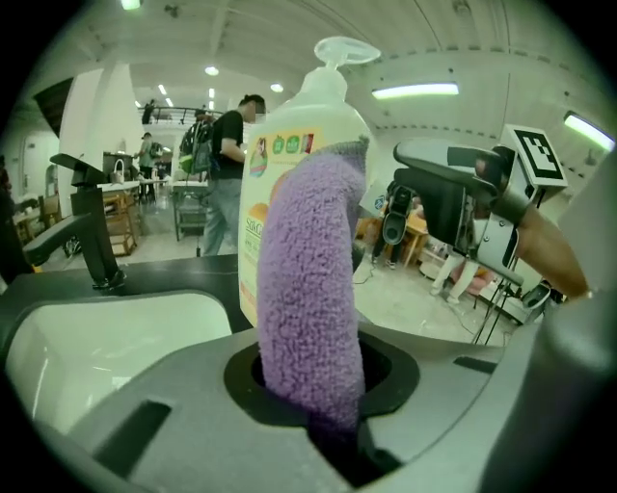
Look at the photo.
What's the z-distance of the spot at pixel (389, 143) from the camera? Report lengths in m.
3.20
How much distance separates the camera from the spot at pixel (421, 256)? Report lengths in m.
3.07
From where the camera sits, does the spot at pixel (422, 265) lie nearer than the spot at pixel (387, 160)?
yes
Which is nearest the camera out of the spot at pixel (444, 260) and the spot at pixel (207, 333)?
spot at pixel (207, 333)
